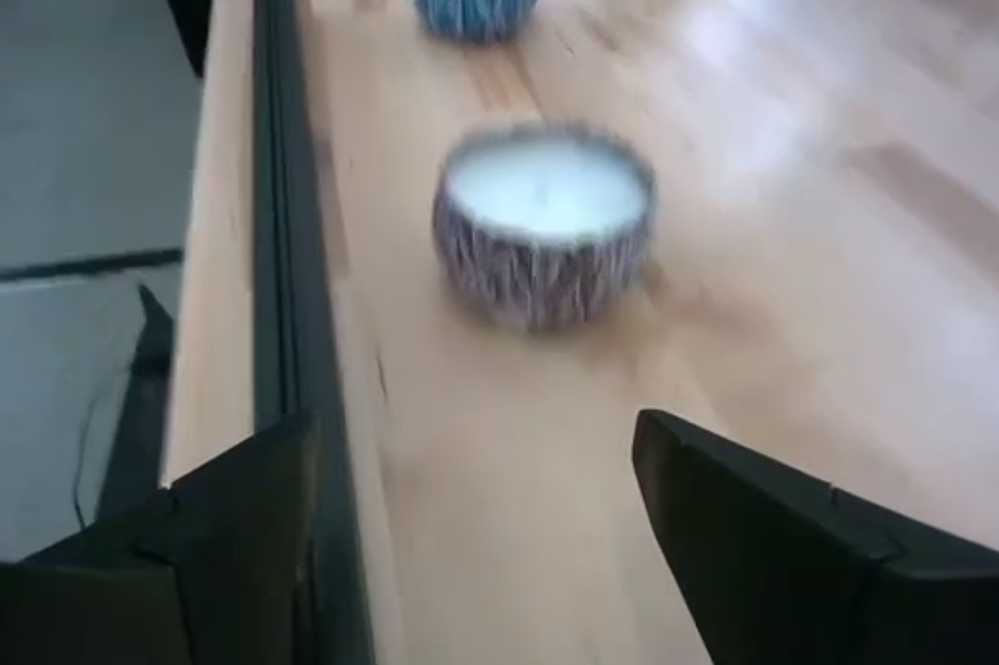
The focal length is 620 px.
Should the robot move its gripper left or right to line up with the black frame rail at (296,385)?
Left.
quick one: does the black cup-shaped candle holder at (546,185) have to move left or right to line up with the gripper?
Left.
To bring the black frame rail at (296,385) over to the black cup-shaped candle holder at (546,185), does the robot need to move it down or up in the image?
Up.
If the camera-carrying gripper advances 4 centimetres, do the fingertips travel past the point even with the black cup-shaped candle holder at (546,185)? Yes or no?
No.
